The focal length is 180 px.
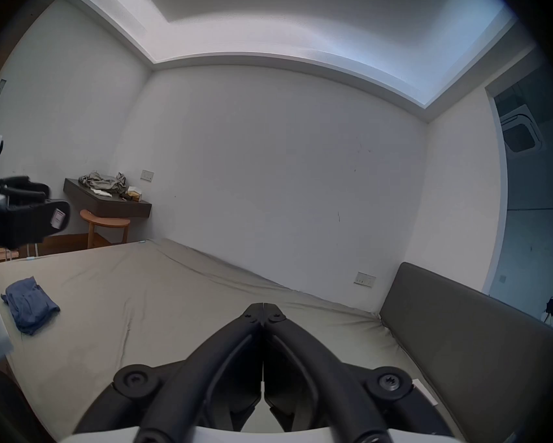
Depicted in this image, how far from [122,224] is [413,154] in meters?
2.471

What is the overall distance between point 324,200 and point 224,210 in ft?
2.581

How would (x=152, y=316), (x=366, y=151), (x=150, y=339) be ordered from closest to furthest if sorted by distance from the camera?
(x=150, y=339)
(x=152, y=316)
(x=366, y=151)

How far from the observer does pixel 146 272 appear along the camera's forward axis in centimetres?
81.8

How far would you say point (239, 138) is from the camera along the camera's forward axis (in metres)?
1.419

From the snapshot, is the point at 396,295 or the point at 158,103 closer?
the point at 396,295

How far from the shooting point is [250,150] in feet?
4.630

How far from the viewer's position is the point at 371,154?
132.8cm

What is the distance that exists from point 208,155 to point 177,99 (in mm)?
839

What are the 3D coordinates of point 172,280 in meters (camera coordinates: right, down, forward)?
(-0.566, 0.324, 0.866)

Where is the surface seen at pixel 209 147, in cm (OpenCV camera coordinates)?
(-57.0, -64.6, 144.3)

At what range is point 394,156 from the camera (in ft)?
4.293

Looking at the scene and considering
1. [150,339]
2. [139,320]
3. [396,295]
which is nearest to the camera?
[150,339]

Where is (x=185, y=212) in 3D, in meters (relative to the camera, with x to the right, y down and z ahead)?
(-0.789, -0.083, 1.467)

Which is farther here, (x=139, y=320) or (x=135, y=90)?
(x=135, y=90)

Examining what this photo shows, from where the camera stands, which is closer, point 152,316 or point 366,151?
point 152,316

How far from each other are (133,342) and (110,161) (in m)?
2.236

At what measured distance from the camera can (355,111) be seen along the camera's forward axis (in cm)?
133.2

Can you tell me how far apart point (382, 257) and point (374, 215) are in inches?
13.63

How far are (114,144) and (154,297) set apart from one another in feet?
6.812

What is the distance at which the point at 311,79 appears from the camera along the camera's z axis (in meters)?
1.359

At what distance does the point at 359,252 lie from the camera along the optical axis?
1.343 meters

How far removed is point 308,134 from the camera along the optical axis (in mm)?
1370
